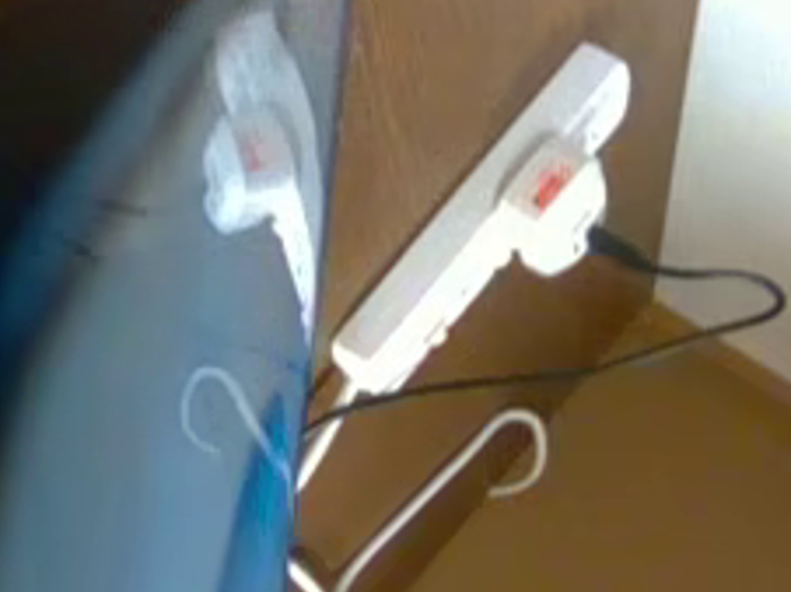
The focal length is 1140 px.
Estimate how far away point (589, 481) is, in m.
1.003
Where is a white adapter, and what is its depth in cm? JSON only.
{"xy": [526, 190], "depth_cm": 54.9}
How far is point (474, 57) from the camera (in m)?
0.503
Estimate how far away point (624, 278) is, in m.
0.919
